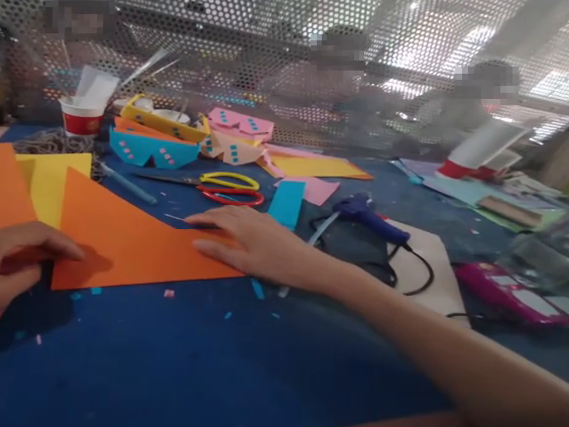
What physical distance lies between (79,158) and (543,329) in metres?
0.592

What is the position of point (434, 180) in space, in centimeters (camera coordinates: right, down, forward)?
(33.3, -10.8, 84.8)

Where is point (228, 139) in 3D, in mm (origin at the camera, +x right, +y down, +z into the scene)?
(-96, -172, 541)

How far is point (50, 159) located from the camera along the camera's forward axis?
0.343 metres

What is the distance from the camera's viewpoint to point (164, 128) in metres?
0.465

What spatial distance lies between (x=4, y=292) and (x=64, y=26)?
3.194ft

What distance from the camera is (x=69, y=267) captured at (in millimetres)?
264

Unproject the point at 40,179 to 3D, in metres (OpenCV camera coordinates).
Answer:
(-0.290, -0.049, 0.318)

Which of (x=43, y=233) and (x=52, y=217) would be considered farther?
(x=52, y=217)

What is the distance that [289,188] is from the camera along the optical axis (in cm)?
55.9

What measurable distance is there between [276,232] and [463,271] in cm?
29.6

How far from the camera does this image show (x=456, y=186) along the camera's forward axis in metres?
0.864

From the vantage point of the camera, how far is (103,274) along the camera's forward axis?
276 millimetres

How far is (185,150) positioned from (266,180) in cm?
16.2

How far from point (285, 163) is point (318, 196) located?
126mm

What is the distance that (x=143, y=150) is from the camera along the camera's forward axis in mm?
438

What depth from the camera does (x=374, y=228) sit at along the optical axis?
524mm

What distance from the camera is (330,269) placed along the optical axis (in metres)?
0.309

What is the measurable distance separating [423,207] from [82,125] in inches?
25.44
